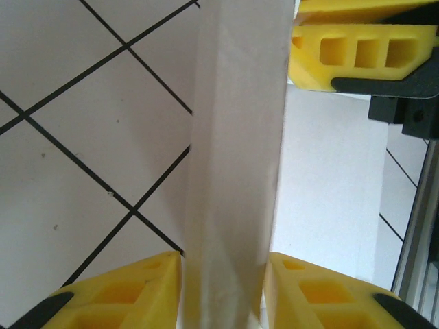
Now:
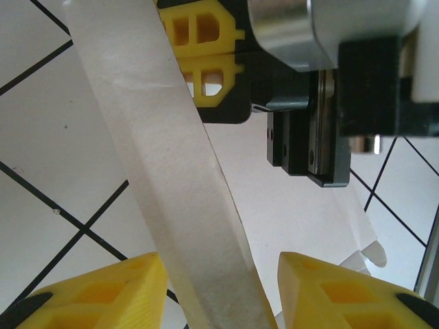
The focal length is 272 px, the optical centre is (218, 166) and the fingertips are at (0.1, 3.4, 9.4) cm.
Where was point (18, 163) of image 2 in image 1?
[79, 149]
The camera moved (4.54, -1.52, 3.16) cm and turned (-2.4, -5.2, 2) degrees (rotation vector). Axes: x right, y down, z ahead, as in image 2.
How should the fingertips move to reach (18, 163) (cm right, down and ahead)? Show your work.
Same point in image 1: (79, 149)
Lens distortion: small
Corrected for the turn = (79, 149) rotated by (2.4, 5.2, -2) degrees = (108, 143)
Parallax in x = 108 − 18 = 90 px
Pixels from centre = 108 − 218 = -110 px
Depth = (focal length × move right − pixels from centre × move ahead) / parallax = (272 × 4.54 − (-110) × 3.16) / 90 = (1234.88 − (-347.6)) / 90 = 1582.48 / 90 = 17.6 cm
Right of the camera ≈ -13.1 cm
Down from the camera ≈ -0.2 cm
Offset = (right, down, depth) − fingertips = (-13.1, -0.2, 17.6) − (0.1, 3.4, 9.4) = (-13.2, -3.6, 8.2) cm
Between the fingers? no
